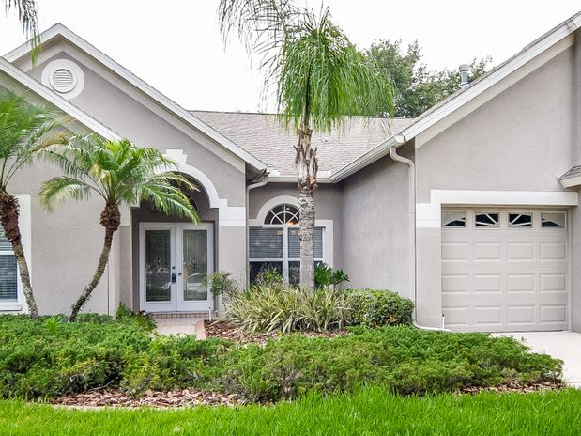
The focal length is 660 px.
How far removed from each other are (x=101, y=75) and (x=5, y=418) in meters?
9.59

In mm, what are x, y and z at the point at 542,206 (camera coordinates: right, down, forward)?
(4790, -226, 12215)

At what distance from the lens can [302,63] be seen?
38.0ft

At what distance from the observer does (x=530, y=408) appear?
6.05 meters

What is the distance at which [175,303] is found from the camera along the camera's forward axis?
51.8 ft

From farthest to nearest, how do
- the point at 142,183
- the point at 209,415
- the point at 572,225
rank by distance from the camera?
the point at 572,225
the point at 142,183
the point at 209,415

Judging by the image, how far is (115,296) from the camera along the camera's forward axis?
12.1 metres

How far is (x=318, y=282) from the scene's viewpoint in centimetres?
1438

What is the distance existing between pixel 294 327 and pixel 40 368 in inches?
192

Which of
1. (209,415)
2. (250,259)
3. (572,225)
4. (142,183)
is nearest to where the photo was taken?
(209,415)

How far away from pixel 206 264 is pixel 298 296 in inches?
181

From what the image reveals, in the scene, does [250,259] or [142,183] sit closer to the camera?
[142,183]

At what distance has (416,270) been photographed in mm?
11801

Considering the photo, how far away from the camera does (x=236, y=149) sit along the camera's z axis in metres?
13.0

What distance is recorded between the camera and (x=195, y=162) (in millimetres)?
13677

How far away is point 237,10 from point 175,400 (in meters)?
7.52

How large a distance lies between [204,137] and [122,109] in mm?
2153

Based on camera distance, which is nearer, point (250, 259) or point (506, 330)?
point (506, 330)

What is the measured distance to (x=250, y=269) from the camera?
15850 millimetres

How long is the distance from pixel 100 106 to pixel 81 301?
5.28 m

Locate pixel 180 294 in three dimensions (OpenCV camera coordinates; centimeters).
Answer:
(-256, 180, 1587)

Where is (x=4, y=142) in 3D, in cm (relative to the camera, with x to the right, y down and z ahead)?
(-410, -110, 979)
